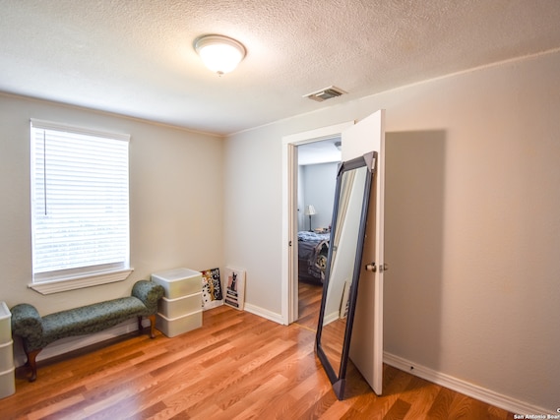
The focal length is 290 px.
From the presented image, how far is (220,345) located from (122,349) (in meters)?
0.93

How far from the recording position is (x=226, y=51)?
1.63 meters

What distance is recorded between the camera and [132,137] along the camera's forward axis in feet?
10.3

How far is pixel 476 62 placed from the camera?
1846 mm

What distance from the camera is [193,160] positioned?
3647mm

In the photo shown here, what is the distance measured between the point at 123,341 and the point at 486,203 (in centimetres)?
341

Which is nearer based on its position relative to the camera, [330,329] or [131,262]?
[330,329]

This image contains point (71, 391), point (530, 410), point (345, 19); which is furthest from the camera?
point (71, 391)

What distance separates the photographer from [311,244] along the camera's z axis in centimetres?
490

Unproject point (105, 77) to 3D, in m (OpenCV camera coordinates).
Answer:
(-1.26, -0.96, 2.07)

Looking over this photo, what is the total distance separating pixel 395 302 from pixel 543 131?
154 cm

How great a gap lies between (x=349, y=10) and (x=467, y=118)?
1203 mm

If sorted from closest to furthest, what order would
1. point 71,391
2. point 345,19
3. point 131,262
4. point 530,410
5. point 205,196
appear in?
point 345,19 < point 530,410 < point 71,391 < point 131,262 < point 205,196

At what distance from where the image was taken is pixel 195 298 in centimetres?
313

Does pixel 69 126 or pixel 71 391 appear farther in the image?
pixel 69 126

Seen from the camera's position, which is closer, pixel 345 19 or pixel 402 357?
pixel 345 19

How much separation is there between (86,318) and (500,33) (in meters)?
3.59

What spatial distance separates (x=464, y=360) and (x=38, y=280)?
3537mm

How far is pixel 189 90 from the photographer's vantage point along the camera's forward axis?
2.33m

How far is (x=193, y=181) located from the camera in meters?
3.66

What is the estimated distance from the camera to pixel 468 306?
1999 mm

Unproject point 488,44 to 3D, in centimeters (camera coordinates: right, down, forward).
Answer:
(120, -95, 163)

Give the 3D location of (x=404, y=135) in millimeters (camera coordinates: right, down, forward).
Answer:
(987, -595, 2256)
